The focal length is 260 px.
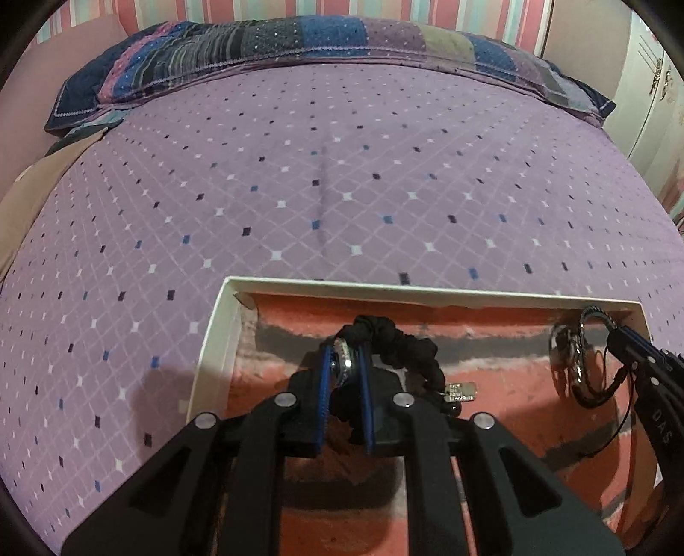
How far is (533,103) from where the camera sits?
1.633ft

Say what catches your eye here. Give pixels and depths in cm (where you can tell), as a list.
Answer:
- black bracelet (405, 347)
- tray (213, 338): 11.4 cm

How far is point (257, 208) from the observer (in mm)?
201

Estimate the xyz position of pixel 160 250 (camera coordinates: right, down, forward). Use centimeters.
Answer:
(-14.9, -2.5, 17.8)

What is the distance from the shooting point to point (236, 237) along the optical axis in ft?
0.609

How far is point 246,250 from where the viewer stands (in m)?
0.179

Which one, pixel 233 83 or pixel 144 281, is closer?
pixel 144 281

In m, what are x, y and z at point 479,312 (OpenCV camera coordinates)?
(0.080, 0.019, 0.139)

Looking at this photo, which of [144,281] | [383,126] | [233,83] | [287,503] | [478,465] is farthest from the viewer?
[233,83]

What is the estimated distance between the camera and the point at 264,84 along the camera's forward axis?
404 millimetres

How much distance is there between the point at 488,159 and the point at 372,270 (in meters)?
0.217

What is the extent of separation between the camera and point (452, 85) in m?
0.436

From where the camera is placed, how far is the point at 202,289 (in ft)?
0.529

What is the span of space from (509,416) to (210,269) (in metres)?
0.216

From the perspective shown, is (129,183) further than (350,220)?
Yes

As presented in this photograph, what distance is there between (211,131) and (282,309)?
0.983 feet

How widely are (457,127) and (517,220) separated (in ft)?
0.592

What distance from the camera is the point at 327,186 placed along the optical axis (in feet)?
0.698
